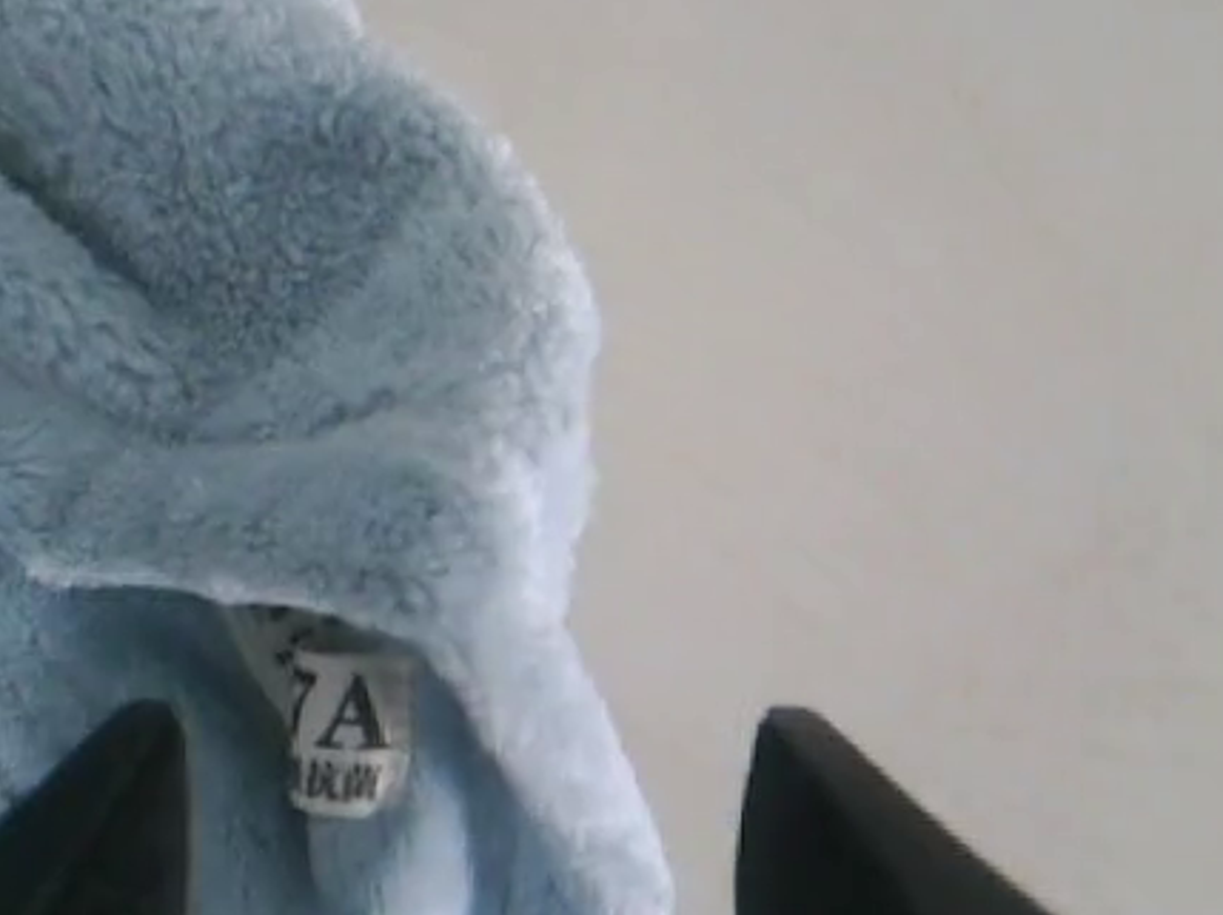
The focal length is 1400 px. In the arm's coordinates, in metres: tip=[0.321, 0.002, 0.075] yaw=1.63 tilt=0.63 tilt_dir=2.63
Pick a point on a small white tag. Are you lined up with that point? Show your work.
Small white tag: pixel (340, 733)
Where the gripper would land if it went straight down: (296, 767)
Gap right in the image ~ 0.005 m
Gap up in the image ~ 0.005 m
Image right, in the arm's axes = (cos(yaw), sin(yaw)) = (cos(1.63), sin(1.63)) = (-0.059, 0.998)
Image up, in the arm's axes = (-sin(yaw), cos(yaw)) = (-0.998, -0.059)
Move = gap right * image right + gap up * image up = 0.005 * (-0.059, 0.998) + 0.005 * (-0.998, -0.059) = (-0.005, 0.005) m
Goal = tip + move = (0.321, 0.002) + (-0.005, 0.005) = (0.316, 0.007) m
Length of the move = sqrt((-0.005)**2 + 0.005**2) = 0.007 m
Lined up (within 0.02 m)? 0.007 < 0.02, so yes
